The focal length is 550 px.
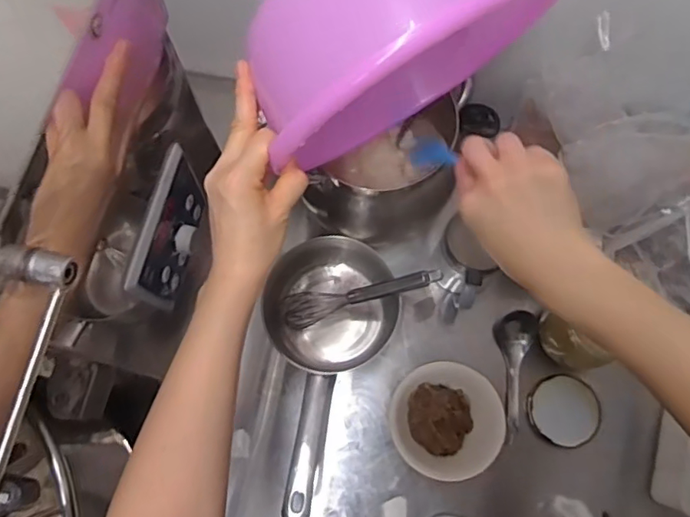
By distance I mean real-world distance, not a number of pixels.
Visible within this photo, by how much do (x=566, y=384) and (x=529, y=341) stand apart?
0.07 m

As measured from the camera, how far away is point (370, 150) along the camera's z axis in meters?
0.66

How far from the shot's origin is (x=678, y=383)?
35.3cm

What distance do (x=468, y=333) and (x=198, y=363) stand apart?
1.391ft

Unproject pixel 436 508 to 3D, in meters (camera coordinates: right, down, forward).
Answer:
(0.109, 0.299, 0.654)

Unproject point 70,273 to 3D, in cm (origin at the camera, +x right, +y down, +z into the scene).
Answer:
(-15.1, 0.8, 30.3)

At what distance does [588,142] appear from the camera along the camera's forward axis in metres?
0.49

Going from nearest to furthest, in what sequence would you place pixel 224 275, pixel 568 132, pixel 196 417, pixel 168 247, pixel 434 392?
pixel 196 417 < pixel 224 275 < pixel 168 247 < pixel 568 132 < pixel 434 392

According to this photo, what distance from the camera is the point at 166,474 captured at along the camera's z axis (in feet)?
1.15

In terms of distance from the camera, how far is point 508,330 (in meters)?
0.66

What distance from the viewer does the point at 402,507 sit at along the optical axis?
644 millimetres

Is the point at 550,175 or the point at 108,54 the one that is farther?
the point at 108,54

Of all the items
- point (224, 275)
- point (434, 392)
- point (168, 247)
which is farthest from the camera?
point (434, 392)

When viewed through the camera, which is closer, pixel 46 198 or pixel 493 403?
pixel 46 198

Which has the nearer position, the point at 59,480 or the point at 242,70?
the point at 59,480

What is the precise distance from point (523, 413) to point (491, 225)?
35.0cm

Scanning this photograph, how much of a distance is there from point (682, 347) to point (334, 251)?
42.4 cm

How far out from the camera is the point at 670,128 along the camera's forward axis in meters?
0.48

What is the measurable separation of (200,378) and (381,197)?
0.31 metres

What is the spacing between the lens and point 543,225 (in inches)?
15.33

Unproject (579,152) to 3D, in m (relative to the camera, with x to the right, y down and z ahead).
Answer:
(0.213, -0.096, 0.496)

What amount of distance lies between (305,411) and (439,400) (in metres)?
0.15

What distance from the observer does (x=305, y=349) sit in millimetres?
695
